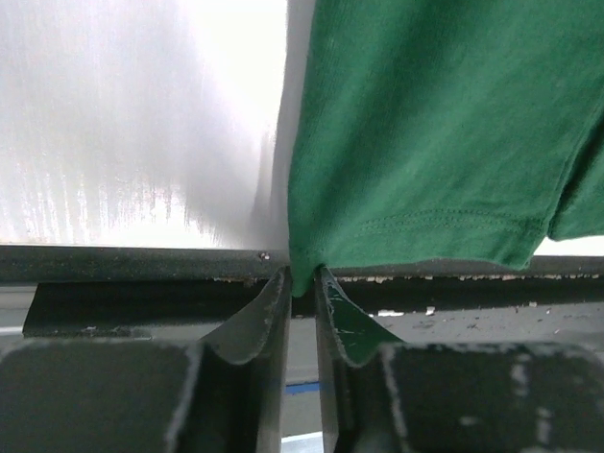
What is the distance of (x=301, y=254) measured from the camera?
5.87 inches

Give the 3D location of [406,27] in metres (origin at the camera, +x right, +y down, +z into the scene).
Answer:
(0.031, -0.059, 0.111)

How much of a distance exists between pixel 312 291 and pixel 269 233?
42 mm

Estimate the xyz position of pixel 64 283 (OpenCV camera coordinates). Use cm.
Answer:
(-9.3, 2.2, 14.7)

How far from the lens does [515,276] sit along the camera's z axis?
0.227 meters

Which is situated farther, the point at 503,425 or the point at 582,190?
the point at 582,190

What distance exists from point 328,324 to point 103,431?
0.064 meters

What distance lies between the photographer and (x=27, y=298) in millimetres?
139

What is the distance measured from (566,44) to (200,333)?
17.3cm

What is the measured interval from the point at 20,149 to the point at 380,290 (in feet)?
0.512

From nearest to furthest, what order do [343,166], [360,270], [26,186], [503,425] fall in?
[503,425] → [26,186] → [343,166] → [360,270]

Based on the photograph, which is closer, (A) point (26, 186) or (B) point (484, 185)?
(A) point (26, 186)

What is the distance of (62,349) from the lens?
36 mm

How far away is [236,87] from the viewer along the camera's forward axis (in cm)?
10.4

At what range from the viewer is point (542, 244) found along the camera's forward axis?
20.7 cm

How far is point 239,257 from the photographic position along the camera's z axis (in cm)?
16.2

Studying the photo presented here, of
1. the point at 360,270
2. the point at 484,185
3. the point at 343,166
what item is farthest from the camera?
the point at 360,270

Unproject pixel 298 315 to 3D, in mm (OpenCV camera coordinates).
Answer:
(-2, 39, 169)

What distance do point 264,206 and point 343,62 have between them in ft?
0.171

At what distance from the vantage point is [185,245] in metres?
0.131

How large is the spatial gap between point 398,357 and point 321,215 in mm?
106

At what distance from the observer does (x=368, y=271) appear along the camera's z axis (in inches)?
7.39
